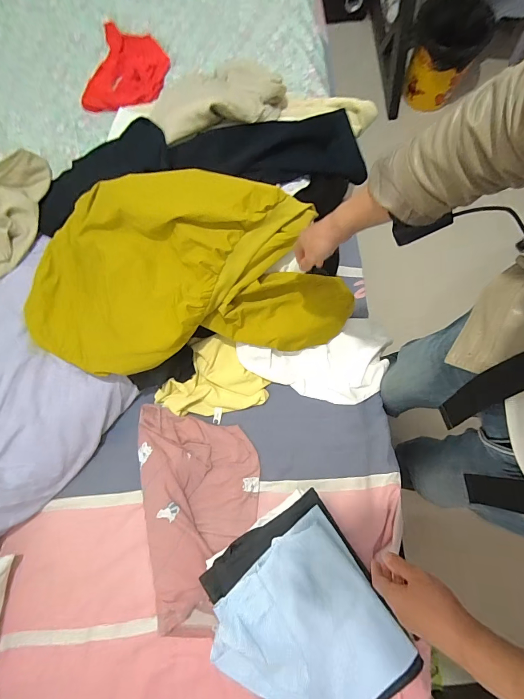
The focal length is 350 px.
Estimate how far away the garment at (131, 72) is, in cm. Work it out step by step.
Opposite edges: (113, 21), (85, 110)
Real size ≈ 24.4 cm
Size in pixels = sqrt((113 - 85)^2 + (110 - 21)^2) = 93 px
Distance from the camera = focal length * real size / size in pixels = 350 * 24.4 / 93 = 91.8 cm
